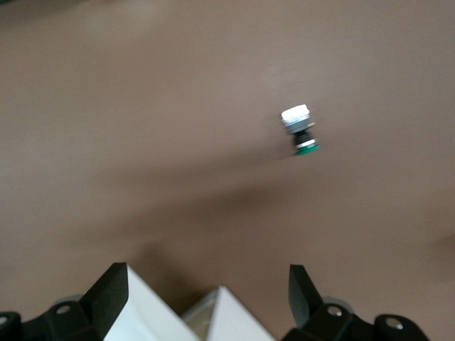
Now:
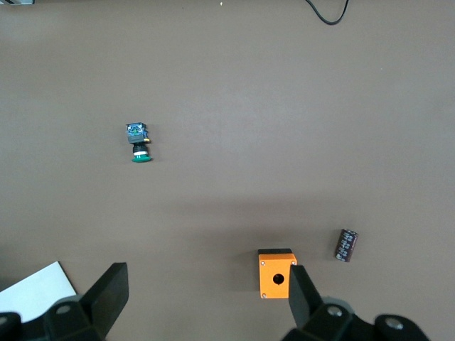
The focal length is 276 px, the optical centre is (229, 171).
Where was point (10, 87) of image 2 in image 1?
[124, 99]
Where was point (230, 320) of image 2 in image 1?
[442, 315]
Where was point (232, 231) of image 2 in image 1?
[431, 213]
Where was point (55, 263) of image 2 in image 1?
[222, 286]
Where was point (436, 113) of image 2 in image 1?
out of view
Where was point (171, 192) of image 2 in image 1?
[347, 181]
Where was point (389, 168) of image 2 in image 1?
out of view
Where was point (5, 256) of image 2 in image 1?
[162, 289]
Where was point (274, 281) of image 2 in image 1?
out of view
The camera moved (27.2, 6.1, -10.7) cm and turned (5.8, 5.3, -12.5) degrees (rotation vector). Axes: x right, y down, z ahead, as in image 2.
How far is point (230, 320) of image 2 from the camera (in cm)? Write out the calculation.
In image 1: (442, 315)
Lens distortion: small
Without the rotation = (442, 315) rotated by (-5.8, -5.3, 12.5) degrees = (378, 384)
Disparity in x = 378 - 230 = 148 px
Pixels from centre = 378 - 229 = 149 px
Depth = (focal length × move right - pixels from centre × move ahead) / disparity = (276 × 27.2 - 149 × (-10.7)) / 148 = (7507.2 - (-1594.3)) / 148 = 9101.5 / 148 = 61.5 cm
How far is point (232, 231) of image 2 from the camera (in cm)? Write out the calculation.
In image 1: (431, 213)
Lens distortion: small
Without the rotation = (431, 213) rotated by (-5.8, -5.3, 12.5) degrees = (383, 278)
Disparity in x = 383 - 232 = 151 px
Pixels from centre = 383 - 229 = 154 px
Depth = (focal length × move right - pixels from centre × move ahead) / disparity = (276 × 27.2 - 154 × (-10.7)) / 151 = (7507.2 - (-1647.8)) / 151 = 9155 / 151 = 60.6 cm
